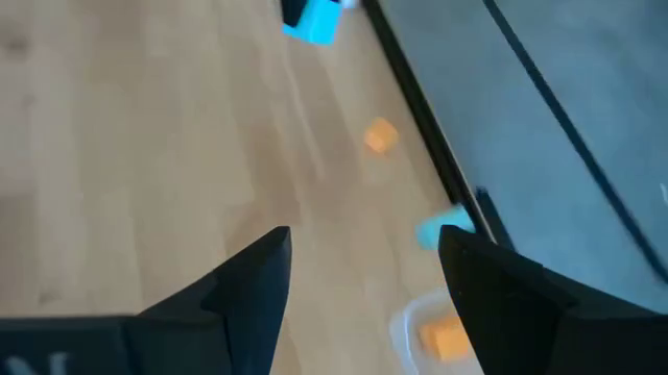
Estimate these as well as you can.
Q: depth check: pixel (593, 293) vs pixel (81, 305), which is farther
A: pixel (81, 305)
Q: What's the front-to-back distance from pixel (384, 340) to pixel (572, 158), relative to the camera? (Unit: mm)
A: 1184 mm
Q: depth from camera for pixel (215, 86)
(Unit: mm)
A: 465 mm
